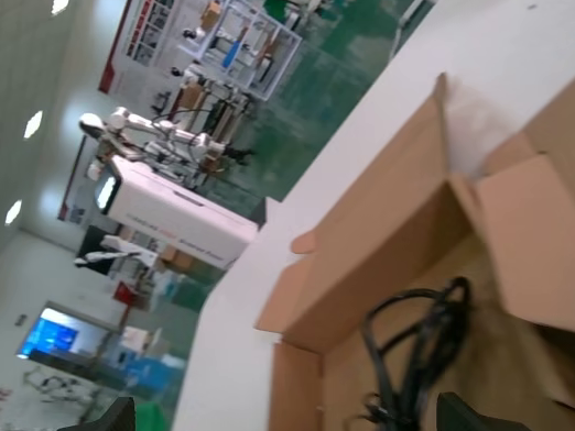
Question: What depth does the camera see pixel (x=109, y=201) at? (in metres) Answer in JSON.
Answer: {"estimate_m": 2.321}

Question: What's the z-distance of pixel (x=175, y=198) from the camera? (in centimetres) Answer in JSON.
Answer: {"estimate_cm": 233.7}

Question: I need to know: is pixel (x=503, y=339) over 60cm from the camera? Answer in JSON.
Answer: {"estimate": false}

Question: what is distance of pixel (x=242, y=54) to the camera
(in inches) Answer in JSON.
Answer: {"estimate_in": 237.9}

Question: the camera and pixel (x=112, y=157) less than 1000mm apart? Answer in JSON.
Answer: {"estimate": false}

